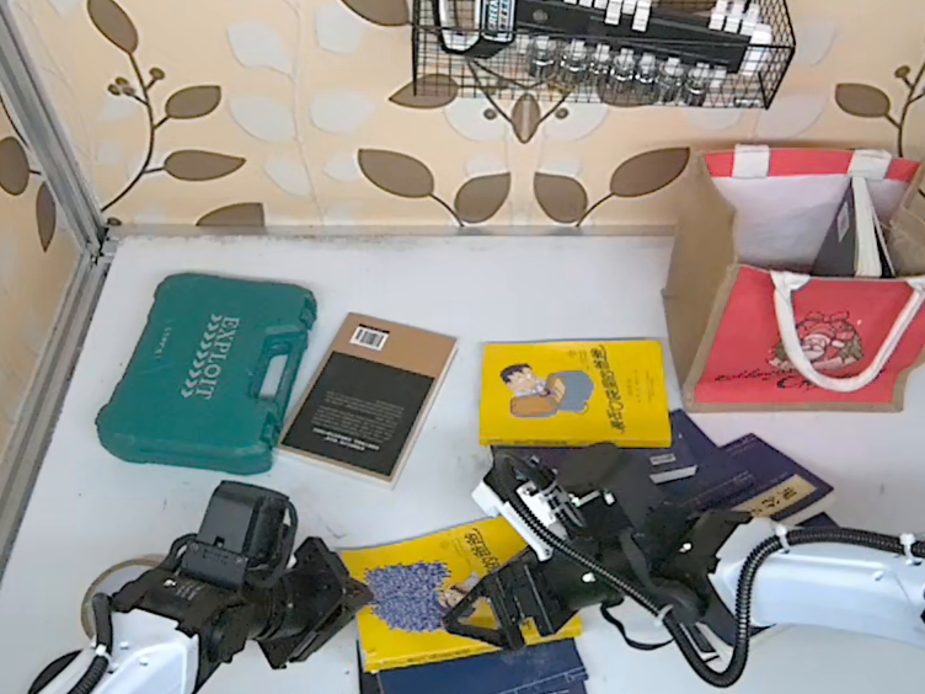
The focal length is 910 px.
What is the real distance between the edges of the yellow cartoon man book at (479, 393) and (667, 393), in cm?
21.2
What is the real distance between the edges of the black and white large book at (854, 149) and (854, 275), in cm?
15.6
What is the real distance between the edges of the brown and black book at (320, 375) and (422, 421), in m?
0.14
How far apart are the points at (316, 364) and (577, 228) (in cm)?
41.6
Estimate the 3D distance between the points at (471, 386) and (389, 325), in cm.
13.8
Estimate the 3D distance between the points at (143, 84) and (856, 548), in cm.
92.1
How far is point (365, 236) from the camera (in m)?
1.22
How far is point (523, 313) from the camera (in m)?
1.13
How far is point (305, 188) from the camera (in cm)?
120.6
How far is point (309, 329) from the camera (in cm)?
109.3
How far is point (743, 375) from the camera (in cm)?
100.9
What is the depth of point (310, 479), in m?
0.99
